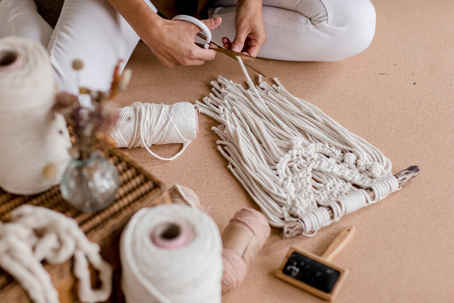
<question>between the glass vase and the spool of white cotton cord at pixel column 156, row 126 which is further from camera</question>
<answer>spool of white cotton cord</answer>
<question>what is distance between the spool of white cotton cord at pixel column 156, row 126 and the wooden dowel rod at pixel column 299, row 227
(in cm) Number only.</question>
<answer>30.9</answer>
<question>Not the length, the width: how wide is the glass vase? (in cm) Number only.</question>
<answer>7.9</answer>
